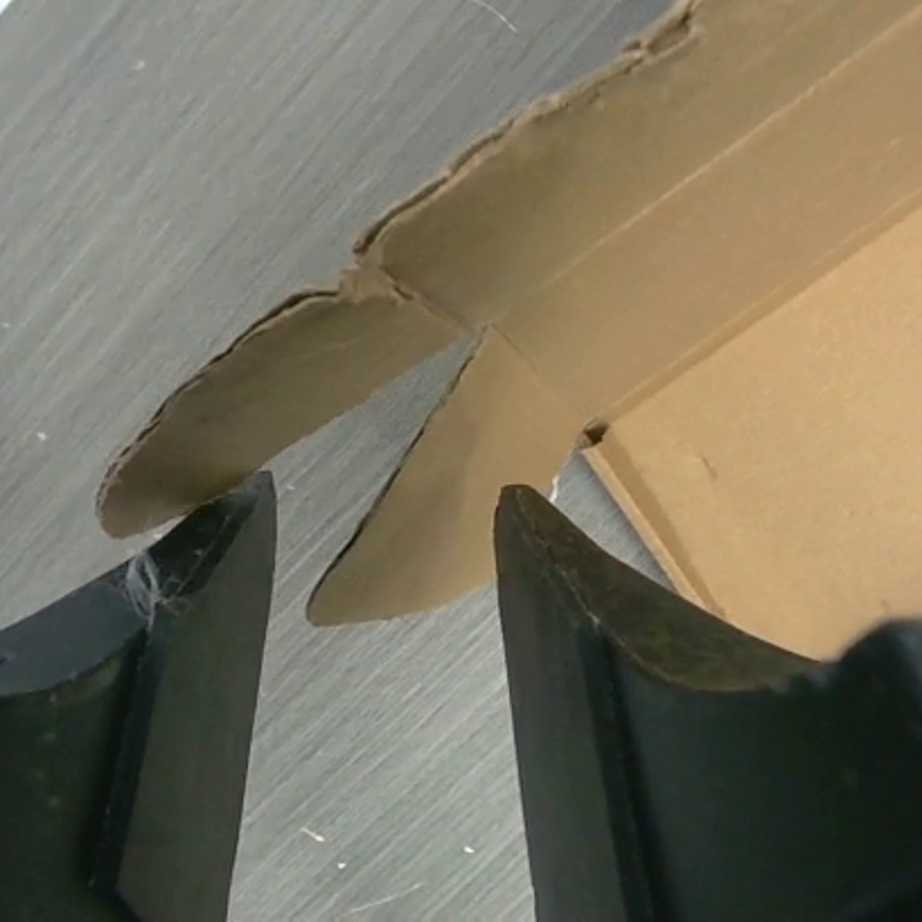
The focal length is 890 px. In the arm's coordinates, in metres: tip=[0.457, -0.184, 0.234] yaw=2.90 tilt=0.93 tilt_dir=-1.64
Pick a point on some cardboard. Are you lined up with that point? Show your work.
Cardboard: pixel (841, 379)
Going straight down, the gripper lands at: (497, 441)
Gap right in the picture: about 0.131 m
Gap up in the picture: about 0.025 m
Picture right, in the arm's axes = (cos(yaw), sin(yaw)) = (cos(2.90), sin(2.90)) = (-0.971, 0.239)
Picture up, in the arm's axes = (-sin(yaw), cos(yaw)) = (-0.239, -0.971)
Move = gap right * picture right + gap up * picture up = 0.131 * (-0.971, 0.239) + 0.025 * (-0.239, -0.971) = (-0.133, 0.007) m
New position = tip + move = (0.457, -0.184) + (-0.133, 0.007) = (0.324, -0.177) m
Length of the move = sqrt((-0.133)^2 + 0.007^2) = 0.133 m
Lined up (within 0.02 m)? 0.133 >= 0.02, so no
